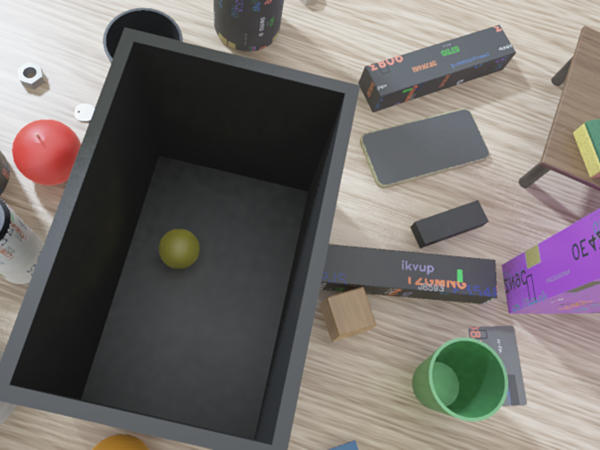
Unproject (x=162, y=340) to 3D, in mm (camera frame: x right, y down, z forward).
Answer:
(-144, 121, 618)

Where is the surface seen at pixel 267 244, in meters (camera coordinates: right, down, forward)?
(-0.037, 0.022, 0.667)

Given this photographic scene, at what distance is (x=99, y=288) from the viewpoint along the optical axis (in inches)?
21.99

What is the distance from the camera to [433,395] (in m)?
0.554

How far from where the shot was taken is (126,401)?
594 mm

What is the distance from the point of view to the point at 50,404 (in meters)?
0.385

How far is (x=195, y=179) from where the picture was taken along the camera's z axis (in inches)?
26.80

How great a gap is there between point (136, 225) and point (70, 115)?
161mm

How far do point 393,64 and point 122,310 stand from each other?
0.425m

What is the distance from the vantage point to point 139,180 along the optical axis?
618 mm

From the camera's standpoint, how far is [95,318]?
571 mm

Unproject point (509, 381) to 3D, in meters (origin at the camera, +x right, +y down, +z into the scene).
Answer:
(0.228, 0.171, 0.654)

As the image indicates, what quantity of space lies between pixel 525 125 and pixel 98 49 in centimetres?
54.4

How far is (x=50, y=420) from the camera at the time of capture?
58.2 cm

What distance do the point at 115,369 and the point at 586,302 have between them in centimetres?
49.1

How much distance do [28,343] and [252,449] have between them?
0.556ft

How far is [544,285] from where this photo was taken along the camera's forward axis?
1.989 ft
